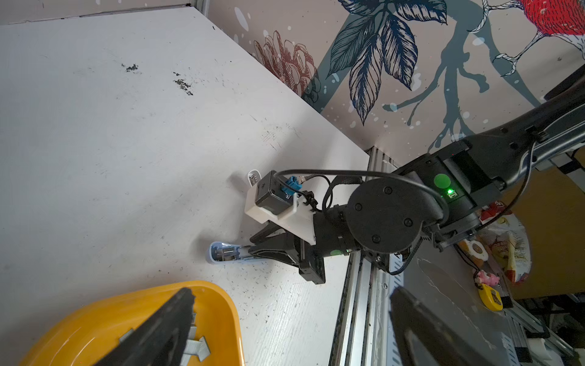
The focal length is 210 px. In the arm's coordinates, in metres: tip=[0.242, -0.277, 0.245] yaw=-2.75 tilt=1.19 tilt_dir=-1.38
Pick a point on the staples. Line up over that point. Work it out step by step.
Staples: at (196, 345)
Where the gripper would land: (208, 334)
Gap right in the image ≈ -0.011 m
Gap up in the image ≈ -0.011 m
Image right, in the arm's axes = (cos(yaw), sin(yaw)) = (cos(-2.75), sin(-2.75)) = (-0.924, -0.382)
Image up, in the arm's axes = (-sin(yaw), cos(yaw)) = (0.382, -0.924)
Move = gap right × image right + gap up × image up = -0.011 × (-0.924, -0.382) + (-0.011) × (0.382, -0.924) = (0.006, 0.014) m
Target = tip + move = (0.242, -0.277) + (0.006, 0.014) = (0.248, -0.263) m
Distance to move = √(0.006² + 0.014²) = 0.015 m
Lined up before the move (within 0.02 m)? 0.015 < 0.02, so yes
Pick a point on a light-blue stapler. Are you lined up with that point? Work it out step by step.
Light-blue stapler: at (221, 252)
Where the gripper would land: (208, 334)
Gap right in the image ≈ -0.003 m
Gap up in the image ≈ 0.092 m
Image right, in the arm's axes = (cos(yaw), sin(yaw)) = (cos(-2.75), sin(-2.75)) = (-0.924, -0.382)
Image up, in the arm's axes = (-sin(yaw), cos(yaw)) = (0.382, -0.924)
Move = gap right × image right + gap up × image up = -0.003 × (-0.924, -0.382) + 0.092 × (0.382, -0.924) = (0.038, -0.084) m
Target = tip + move = (0.242, -0.277) + (0.038, -0.084) = (0.280, -0.361) m
Distance to move = √(0.038² + (-0.084)²) = 0.092 m
Lined up (within 0.02 m)? 0.092 ≥ 0.02, so no
